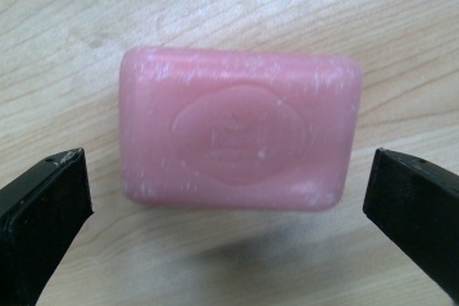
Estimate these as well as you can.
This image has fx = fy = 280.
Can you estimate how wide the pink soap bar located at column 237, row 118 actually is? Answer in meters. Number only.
0.048
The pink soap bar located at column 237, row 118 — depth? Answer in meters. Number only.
0.084
